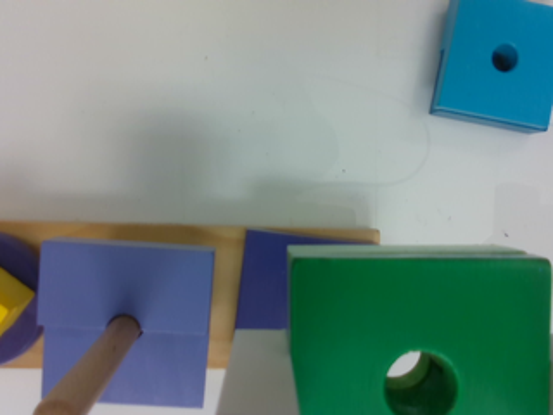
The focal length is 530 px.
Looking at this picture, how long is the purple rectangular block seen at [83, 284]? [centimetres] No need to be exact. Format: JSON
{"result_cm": 8}
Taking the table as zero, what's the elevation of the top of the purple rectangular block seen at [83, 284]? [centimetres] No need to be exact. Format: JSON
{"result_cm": 9}
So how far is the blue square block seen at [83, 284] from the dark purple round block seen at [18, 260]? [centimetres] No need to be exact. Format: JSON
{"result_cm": 7}
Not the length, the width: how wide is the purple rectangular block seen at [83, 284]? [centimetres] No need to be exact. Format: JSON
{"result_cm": 3}
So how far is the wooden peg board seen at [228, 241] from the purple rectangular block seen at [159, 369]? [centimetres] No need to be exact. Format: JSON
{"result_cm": 9}
